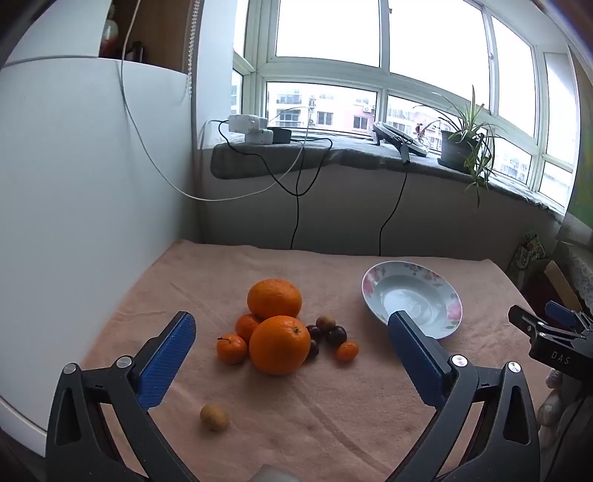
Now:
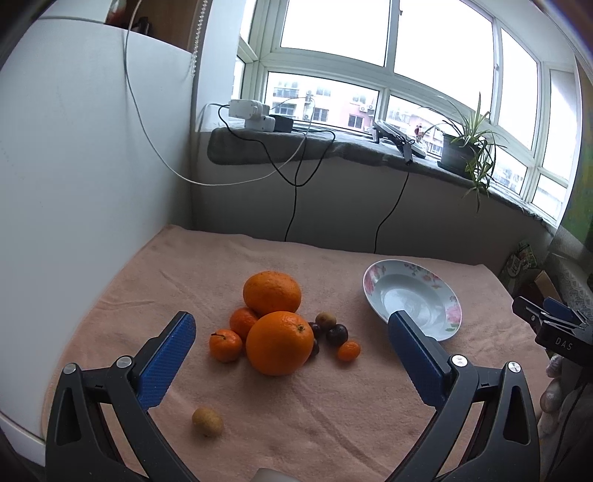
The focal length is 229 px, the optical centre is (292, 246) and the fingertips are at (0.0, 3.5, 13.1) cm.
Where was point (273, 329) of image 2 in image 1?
[271, 332]
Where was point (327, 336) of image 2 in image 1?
[327, 338]
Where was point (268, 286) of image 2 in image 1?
[268, 293]
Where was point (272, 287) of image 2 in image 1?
[272, 294]
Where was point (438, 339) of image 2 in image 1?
[438, 338]
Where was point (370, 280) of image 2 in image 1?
[369, 283]
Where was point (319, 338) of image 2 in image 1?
[319, 340]
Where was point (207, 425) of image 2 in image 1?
[213, 419]
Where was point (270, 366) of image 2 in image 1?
[270, 366]
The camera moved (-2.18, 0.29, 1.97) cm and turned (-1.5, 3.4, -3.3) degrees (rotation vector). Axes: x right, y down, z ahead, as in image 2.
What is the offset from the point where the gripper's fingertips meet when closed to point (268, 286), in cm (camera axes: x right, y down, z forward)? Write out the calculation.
Match in image 1: (268, 293)
Lens distortion: small
Without the rotation = (268, 293) rotated by (1.5, -3.4, 3.3) degrees = (252, 285)
Parallax in x = 252 − 268 = -16 px
Pixels from centre = 252 − 292 = -40 px
Depth = (focal length × move right − pixels from centre × move ahead) / parallax = (229 × (-2.18) − (-40) × 1.97) / (-16) = (-499.22 − (-78.8)) / (-16) = -420.42 / (-16) = 26.3 cm
Right of the camera = (x − centre x) × depth / focal length = (268 − 292) × 26.3 / 229 = -2.8 cm
Down from the camera = (y − centre y) × depth / focal length = (286 − 246) × 26.3 / 229 = 4.6 cm
From the fingertips = (right, down, depth) − fingertips = (-2.8, 4.6, 26.3) − (0.0, 3.5, 13.1) = (-2.8, 1.1, 13.2) cm
Is that point where the fingertips would close? no
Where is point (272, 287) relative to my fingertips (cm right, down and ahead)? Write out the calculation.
Match in image 1: (272, 294)
Lens distortion: small
Without the rotation = (272, 294) rotated by (1.5, -3.4, 3.3) degrees = (256, 286)
Parallax in x = 256 − 272 = -16 px
Pixels from centre = 256 − 292 = -36 px
Depth = (focal length × move right − pixels from centre × move ahead) / parallax = (229 × (-2.18) − (-36) × 1.97) / (-16) = (-499.22 − (-70.92)) / (-16) = -428.3 / (-16) = 26.8 cm
Right of the camera = (x − centre x) × depth / focal length = (272 − 292) × 26.8 / 229 = -2.3 cm
Down from the camera = (y − centre y) × depth / focal length = (287 − 246) × 26.8 / 229 = 4.8 cm
From the fingertips = (right, down, depth) − fingertips = (-2.3, 4.8, 26.8) − (0.0, 3.5, 13.1) = (-2.3, 1.3, 13.7) cm
Is that point where the fingertips would close? no
